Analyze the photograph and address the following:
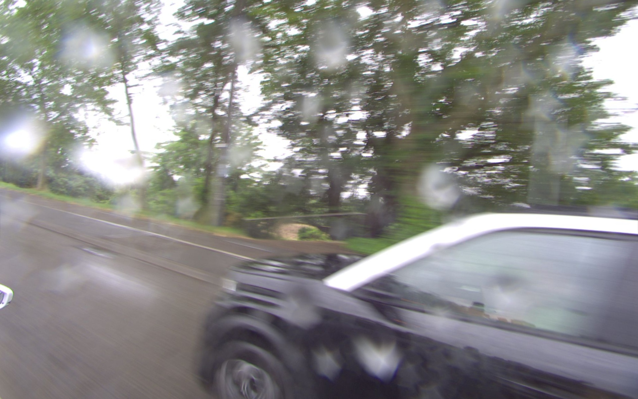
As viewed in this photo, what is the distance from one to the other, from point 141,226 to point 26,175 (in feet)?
143

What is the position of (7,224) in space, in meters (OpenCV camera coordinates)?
(-9.22, 0.46, 9.66)

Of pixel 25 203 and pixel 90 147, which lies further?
pixel 90 147

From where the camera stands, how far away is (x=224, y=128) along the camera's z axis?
11415 millimetres

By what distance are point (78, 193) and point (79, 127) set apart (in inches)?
877

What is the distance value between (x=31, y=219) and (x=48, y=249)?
17.3 ft

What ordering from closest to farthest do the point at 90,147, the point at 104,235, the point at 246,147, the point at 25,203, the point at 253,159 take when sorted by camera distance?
1. the point at 104,235
2. the point at 25,203
3. the point at 90,147
4. the point at 246,147
5. the point at 253,159

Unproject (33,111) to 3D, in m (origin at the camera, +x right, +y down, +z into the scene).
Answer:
(-16.23, -5.25, 18.51)

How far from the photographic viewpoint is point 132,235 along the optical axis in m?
9.26

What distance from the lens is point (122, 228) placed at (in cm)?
1029

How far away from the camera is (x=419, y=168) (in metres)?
8.39

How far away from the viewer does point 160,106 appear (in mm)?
15323

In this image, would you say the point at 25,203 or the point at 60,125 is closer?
the point at 25,203

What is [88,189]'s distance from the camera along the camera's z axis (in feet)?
129

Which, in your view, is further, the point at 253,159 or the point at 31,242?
the point at 253,159

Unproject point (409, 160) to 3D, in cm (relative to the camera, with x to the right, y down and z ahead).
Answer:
(234, -120, 857)

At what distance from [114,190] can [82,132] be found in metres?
40.8

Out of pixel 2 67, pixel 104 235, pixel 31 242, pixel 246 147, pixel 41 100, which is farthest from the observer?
pixel 246 147

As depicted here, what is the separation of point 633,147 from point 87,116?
2647 centimetres

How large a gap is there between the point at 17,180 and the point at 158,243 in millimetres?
42915

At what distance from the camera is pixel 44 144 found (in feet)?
63.7

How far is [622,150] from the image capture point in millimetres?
7265

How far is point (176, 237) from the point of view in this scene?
31.2 feet
